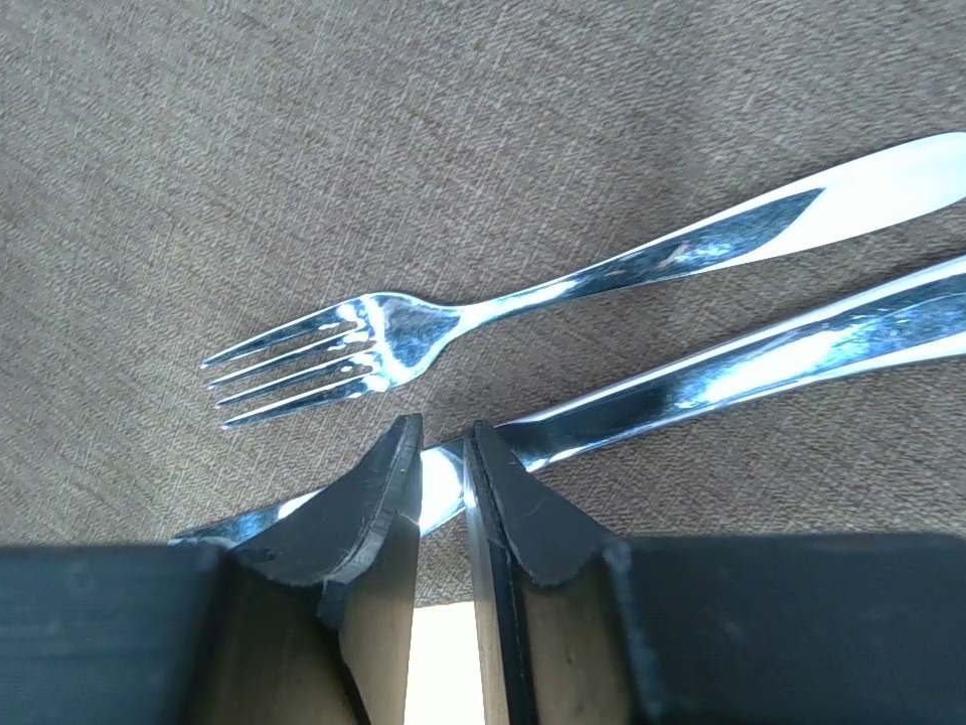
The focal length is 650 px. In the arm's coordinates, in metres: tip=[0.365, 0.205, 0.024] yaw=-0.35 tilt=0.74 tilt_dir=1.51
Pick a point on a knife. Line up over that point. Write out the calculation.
Knife: pixel (751, 363)
Going straight down, the gripper lands at: (452, 428)
Gap right in the image: about 0.065 m
Gap up in the image: about 0.018 m
Image right, in the arm's axes = (cos(yaw), sin(yaw)) = (cos(-0.35), sin(-0.35)) = (0.939, -0.343)
Image up, in the arm's axes = (-sin(yaw), cos(yaw)) = (0.343, 0.939)
Move = gap right * image right + gap up * image up = 0.065 * (0.939, -0.343) + 0.018 * (0.343, 0.939) = (0.067, -0.005) m
Goal = tip + move = (0.365, 0.205) + (0.067, -0.005) = (0.432, 0.200) m
Length of the move = sqrt(0.067^2 + (-0.005)^2) = 0.067 m
Lined up to begin with (within 0.02 m)? 0.067 >= 0.02, so no
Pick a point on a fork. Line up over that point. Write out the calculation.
Fork: pixel (418, 325)
Going straight down, the gripper lands at: (452, 428)
Gap right in the image: about -0.008 m
Gap up in the image: about 0.025 m
Image right, in the arm's axes = (cos(yaw), sin(yaw)) = (cos(-0.35), sin(-0.35)) = (0.939, -0.343)
Image up, in the arm's axes = (-sin(yaw), cos(yaw)) = (0.343, 0.939)
Move = gap right * image right + gap up * image up = -0.008 * (0.939, -0.343) + 0.025 * (0.343, 0.939) = (0.001, 0.026) m
Goal = tip + move = (0.365, 0.205) + (0.001, 0.026) = (0.366, 0.231) m
Length of the move = sqrt(0.001^2 + 0.026^2) = 0.026 m
Lined up to begin with (within 0.02 m)? 0.026 >= 0.02, so no
